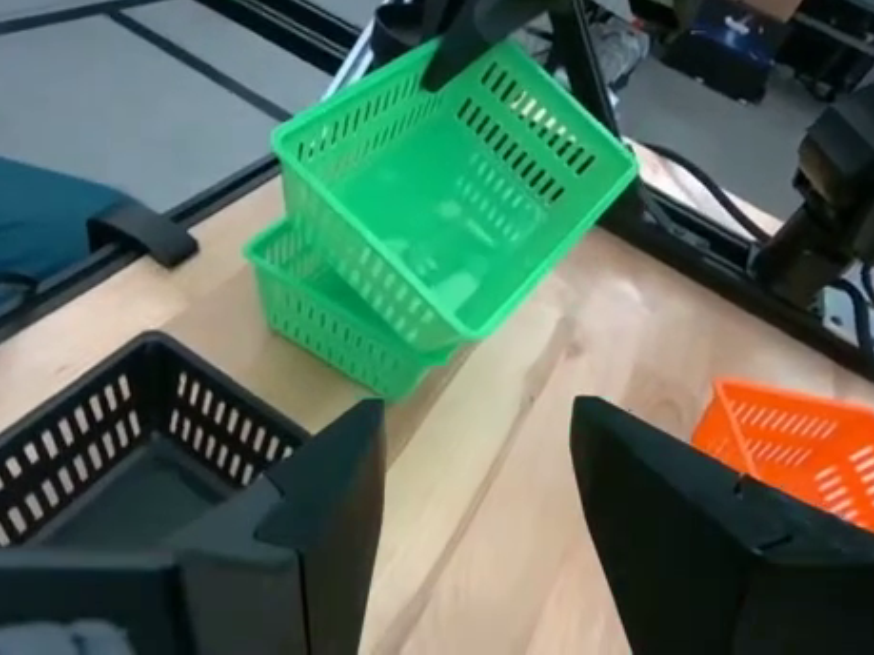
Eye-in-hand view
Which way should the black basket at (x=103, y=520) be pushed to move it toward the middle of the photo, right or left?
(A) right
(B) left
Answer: A
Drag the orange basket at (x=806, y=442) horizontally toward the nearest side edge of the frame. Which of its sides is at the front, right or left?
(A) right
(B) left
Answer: A
